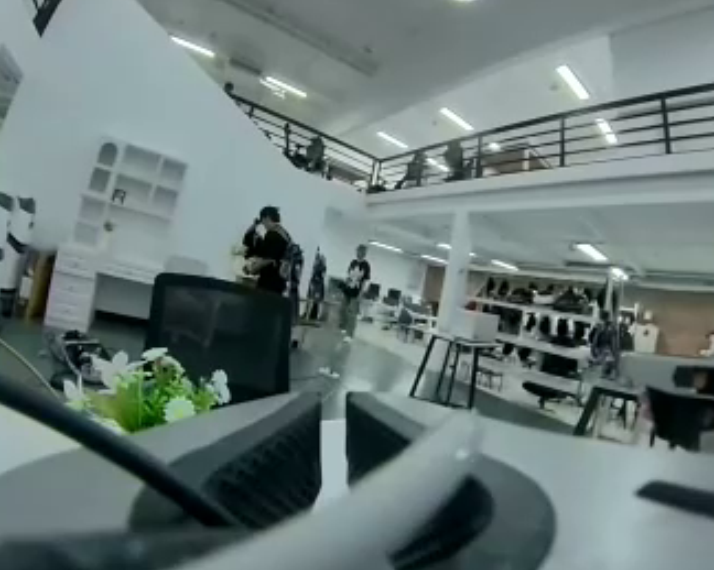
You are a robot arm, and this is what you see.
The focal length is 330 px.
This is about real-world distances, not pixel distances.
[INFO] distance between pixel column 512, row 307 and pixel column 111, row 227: 4.72 m
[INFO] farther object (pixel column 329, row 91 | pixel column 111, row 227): Pixel column 329, row 91
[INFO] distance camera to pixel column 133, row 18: 2.53 m
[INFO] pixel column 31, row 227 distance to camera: 2.32 m
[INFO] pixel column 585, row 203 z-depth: 3.36 m
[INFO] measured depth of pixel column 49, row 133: 2.34 m
